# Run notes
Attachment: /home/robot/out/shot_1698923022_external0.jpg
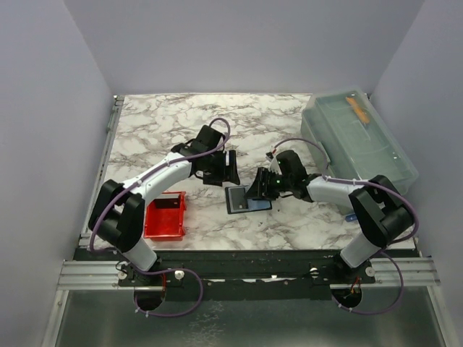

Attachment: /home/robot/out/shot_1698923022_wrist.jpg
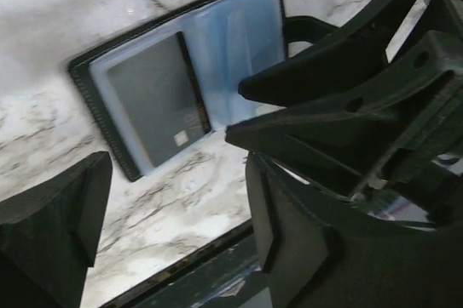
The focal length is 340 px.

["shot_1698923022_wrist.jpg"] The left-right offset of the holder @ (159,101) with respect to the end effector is 1.6 centimeters left.
